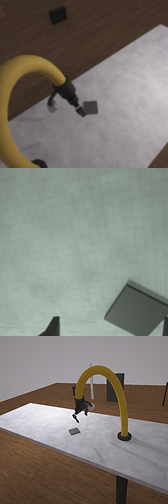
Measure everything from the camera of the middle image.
Operator: If the gripper moves 21 centimetres in the direction it points, is it still short of the tile at (137, 312), or not? Reply YES or NO.
Robot: NO.
Operator: The tile at (137, 312), left or right of the fingertips, and how much in cm?
Robot: right: 5.9
